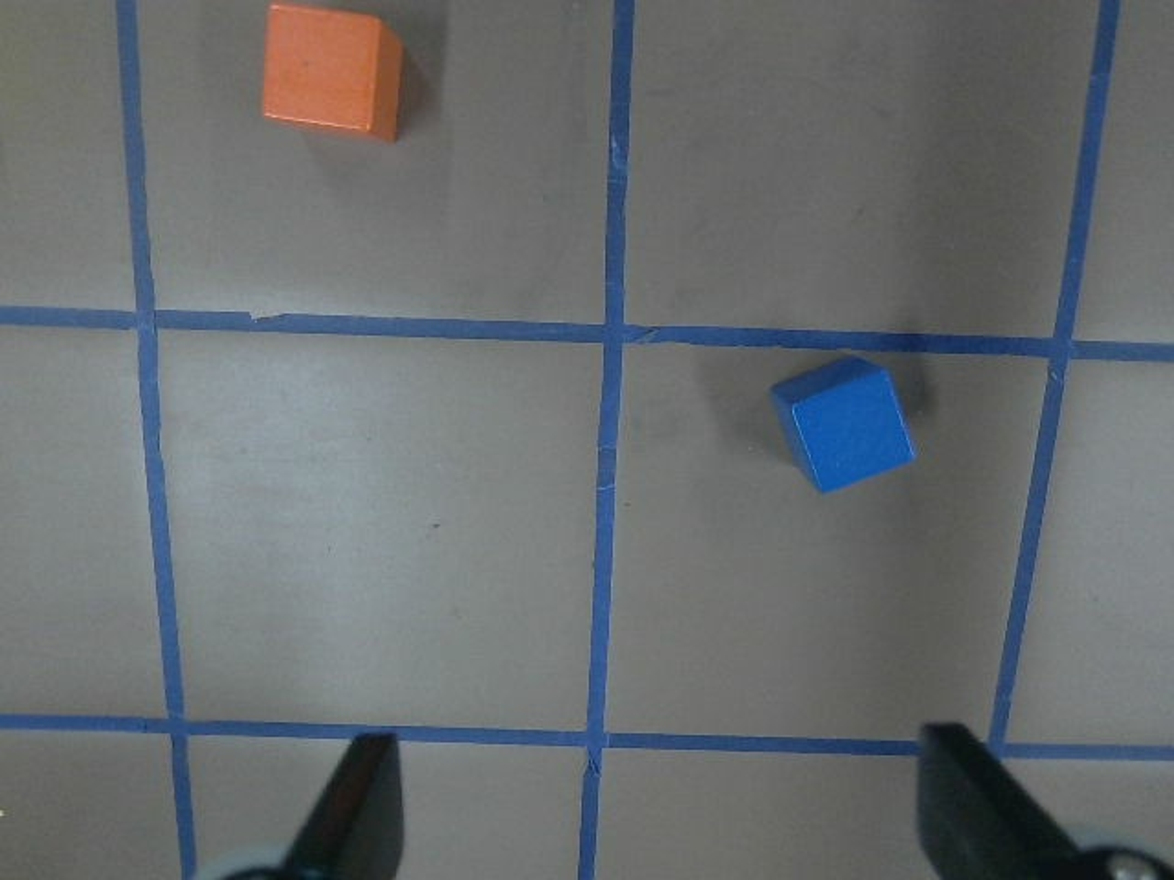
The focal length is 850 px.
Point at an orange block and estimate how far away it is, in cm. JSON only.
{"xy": [332, 63], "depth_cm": 37.3}
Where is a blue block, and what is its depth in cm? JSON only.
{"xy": [841, 417], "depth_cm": 40.8}
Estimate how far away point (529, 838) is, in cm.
51.7
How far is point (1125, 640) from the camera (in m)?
0.488
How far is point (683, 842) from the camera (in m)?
0.517
